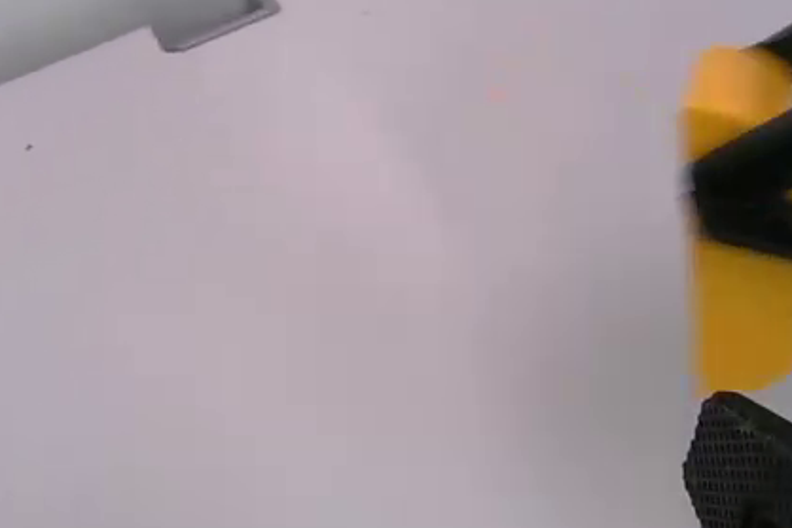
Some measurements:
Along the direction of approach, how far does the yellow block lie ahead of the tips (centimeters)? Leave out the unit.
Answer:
4.1
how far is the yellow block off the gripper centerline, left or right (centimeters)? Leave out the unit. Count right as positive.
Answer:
7.7
